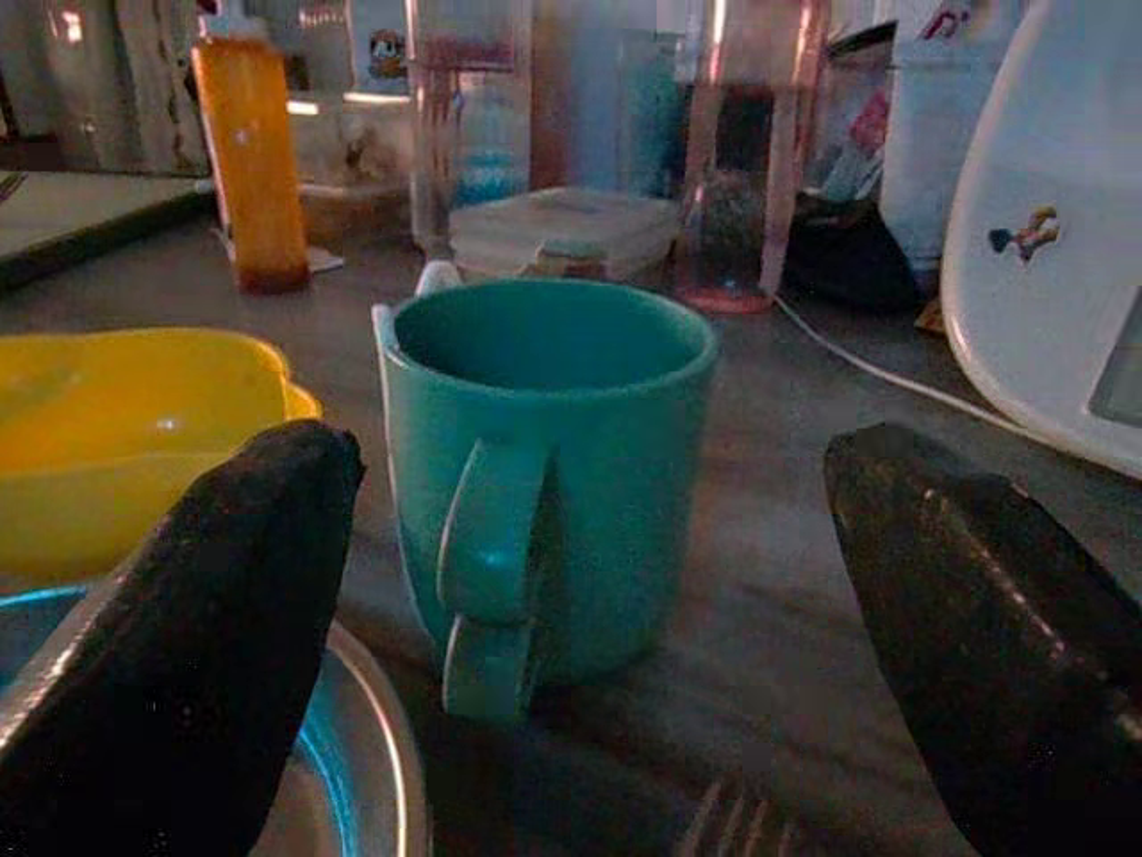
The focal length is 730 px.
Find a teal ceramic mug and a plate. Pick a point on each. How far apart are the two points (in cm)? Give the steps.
Teal ceramic mug: pixel (545, 400), depth ≈ 13.5 cm
Plate: pixel (350, 793), depth ≈ 13.6 cm
Difference in the image plane ≈ 8.3 cm
Depth difference = 13.6 − 13.5 = 0.1 cm
Straight-line distance = √(difference in the image plane² + depth difference²) = √(8.3² + 0.1²) = 8.3 cm
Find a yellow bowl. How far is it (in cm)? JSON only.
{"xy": [113, 418], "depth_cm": 24.8}
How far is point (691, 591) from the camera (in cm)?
21.6
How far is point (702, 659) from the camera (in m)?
0.192
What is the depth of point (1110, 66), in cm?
30.3
